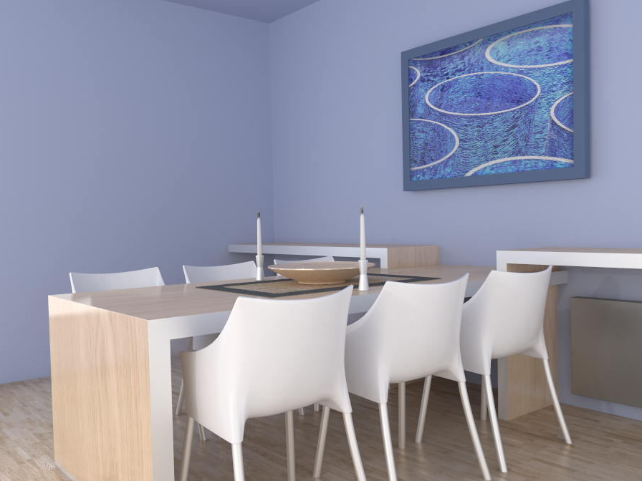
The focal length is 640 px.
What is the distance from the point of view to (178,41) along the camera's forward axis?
16.0 ft

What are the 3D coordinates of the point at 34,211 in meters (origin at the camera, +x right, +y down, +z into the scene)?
(-1.91, -0.19, 4.23)

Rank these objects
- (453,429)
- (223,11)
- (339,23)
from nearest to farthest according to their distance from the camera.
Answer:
(453,429) < (339,23) < (223,11)

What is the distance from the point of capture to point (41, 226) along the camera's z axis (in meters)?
4.26

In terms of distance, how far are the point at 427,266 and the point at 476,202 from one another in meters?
0.48

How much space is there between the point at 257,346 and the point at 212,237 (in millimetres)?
3329

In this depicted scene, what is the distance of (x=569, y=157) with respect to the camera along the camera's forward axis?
3.25 metres

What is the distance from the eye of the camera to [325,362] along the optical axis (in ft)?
6.51

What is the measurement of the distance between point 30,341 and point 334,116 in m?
2.65

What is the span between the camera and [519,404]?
319 centimetres

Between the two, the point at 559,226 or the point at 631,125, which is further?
the point at 559,226

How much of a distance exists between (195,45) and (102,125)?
1.02 metres

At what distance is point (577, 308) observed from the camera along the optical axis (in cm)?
323

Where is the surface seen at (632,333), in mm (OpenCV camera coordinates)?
(1484, 442, 3019)

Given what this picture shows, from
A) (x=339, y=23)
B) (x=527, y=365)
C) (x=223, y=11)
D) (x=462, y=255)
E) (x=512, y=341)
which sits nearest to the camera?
(x=512, y=341)

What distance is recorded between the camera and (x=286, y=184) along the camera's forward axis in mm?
5296

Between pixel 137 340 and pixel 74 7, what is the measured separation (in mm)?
3305

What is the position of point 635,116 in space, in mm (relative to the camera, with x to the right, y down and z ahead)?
(1510, -597, 3056)

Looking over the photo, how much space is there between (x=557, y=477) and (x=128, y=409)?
1611mm

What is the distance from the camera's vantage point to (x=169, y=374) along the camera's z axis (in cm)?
193

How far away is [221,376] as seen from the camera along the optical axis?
187cm

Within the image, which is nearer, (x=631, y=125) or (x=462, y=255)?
(x=631, y=125)

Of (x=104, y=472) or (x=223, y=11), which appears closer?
(x=104, y=472)
